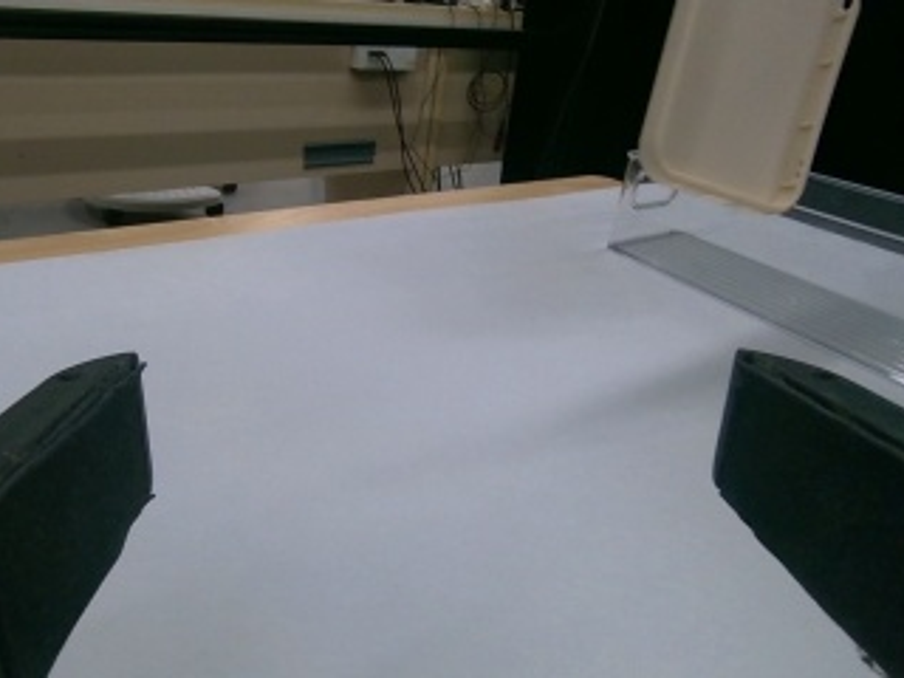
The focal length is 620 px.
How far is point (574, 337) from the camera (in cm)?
34.8
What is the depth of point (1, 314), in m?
0.33
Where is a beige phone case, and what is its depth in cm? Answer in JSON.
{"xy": [752, 49], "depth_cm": 25.5}
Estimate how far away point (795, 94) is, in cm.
25.4
